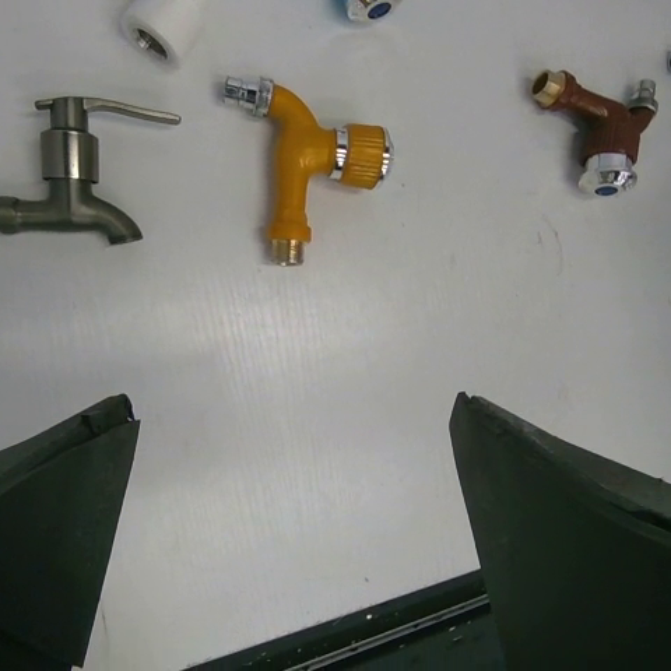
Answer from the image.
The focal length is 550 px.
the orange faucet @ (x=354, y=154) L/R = Right
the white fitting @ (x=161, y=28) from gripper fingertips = 24.4 cm
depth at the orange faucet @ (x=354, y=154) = 32.6 cm
